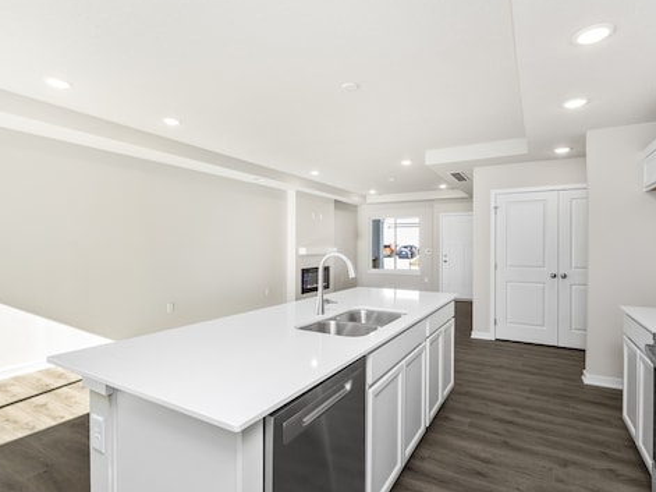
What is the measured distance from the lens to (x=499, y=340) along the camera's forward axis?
15.2 ft

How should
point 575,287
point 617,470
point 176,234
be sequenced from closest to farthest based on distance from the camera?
point 617,470 < point 575,287 < point 176,234

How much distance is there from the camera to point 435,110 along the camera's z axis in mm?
3284

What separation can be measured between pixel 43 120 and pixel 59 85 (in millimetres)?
582

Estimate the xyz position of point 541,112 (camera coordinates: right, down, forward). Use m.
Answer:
(1.77, -1.10, 2.79)

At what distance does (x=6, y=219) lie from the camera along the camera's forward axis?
3738 millimetres

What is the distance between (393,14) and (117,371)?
2105 millimetres

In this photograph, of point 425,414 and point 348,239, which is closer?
point 425,414

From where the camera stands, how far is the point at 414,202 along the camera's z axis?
8.61 meters

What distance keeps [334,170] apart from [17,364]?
4707mm

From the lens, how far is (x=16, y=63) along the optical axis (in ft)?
8.85

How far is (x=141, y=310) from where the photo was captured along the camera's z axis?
479cm

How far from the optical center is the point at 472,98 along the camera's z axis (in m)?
2.96

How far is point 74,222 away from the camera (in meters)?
4.19

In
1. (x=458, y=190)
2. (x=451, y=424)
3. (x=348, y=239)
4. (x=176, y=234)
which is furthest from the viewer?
(x=348, y=239)

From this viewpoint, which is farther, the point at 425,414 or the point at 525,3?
the point at 425,414

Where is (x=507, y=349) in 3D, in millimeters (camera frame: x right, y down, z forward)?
(2315, 1325, 4273)

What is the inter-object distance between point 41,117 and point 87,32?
159cm

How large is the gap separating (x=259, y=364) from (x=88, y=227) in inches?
154

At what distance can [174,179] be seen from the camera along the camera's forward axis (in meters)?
5.18

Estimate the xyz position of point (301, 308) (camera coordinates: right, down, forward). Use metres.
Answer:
(-0.17, 0.45, 2.48)

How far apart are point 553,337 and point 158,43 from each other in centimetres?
509

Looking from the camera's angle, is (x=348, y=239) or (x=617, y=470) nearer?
(x=617, y=470)
